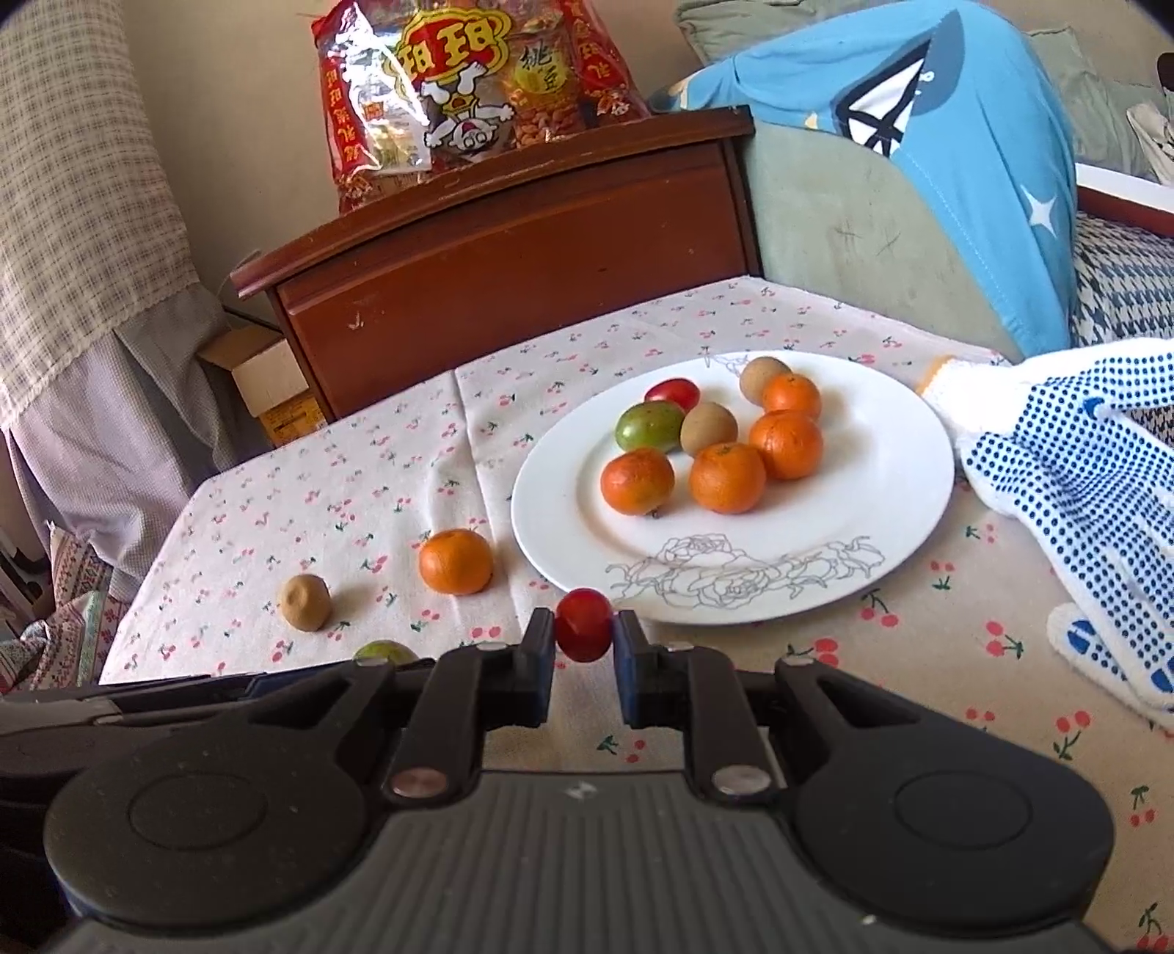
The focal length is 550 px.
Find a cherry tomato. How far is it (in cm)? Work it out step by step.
Position in the image: (585, 610)
Opposite edges: (583, 588), (583, 662)
Apparent size = 662 - 588 = 74 px
Physical size ≈ 1.9 cm
Depth = focal length * physical size / apparent size = 550 * 1.9 / 74 = 14.1 cm
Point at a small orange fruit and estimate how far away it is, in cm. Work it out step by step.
Position in the image: (727, 478)
Opposite edges: (689, 478), (766, 478)
Apparent size = 766 - 689 = 77 px
Physical size ≈ 3.1 cm
Depth = focal length * physical size / apparent size = 550 * 3.1 / 77 = 22.1 cm
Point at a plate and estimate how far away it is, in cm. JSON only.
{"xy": [821, 538], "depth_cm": 18.8}
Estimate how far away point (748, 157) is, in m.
0.418
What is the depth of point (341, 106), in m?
0.477
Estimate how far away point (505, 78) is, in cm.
44.7
